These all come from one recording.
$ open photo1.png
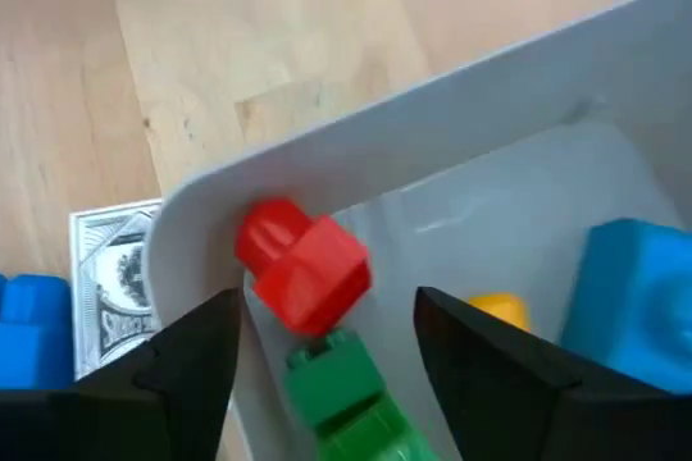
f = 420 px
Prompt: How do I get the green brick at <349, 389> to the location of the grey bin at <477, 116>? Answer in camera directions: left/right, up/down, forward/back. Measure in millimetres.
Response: 44 millimetres to the right; 91 millimetres up; 3 millimetres forward

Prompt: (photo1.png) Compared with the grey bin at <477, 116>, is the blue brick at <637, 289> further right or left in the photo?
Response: right

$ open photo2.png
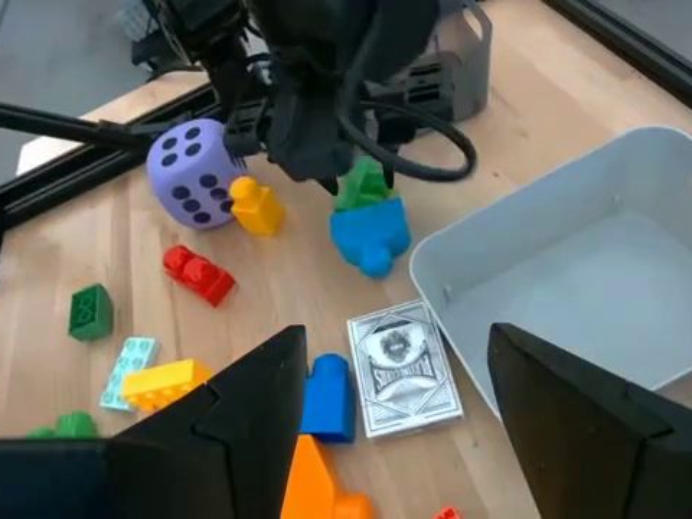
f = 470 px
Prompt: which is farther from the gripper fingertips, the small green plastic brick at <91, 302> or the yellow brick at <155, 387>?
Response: the small green plastic brick

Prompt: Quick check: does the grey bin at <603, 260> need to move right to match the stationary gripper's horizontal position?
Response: no

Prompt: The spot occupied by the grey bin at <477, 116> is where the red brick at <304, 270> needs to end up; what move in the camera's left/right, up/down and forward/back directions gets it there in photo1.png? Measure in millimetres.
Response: 59 millimetres to the right; 50 millimetres up; 21 millimetres forward

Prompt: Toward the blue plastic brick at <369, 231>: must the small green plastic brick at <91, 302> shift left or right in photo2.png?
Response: right

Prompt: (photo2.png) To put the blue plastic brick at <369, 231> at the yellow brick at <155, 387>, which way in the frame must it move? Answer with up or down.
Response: down

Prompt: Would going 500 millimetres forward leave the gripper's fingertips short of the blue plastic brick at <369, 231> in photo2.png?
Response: no

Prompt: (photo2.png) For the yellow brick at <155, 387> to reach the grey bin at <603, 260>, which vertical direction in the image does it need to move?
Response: up

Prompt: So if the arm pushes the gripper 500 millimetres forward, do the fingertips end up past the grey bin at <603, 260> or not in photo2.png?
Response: yes

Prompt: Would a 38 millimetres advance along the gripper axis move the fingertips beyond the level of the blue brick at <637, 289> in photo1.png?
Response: yes

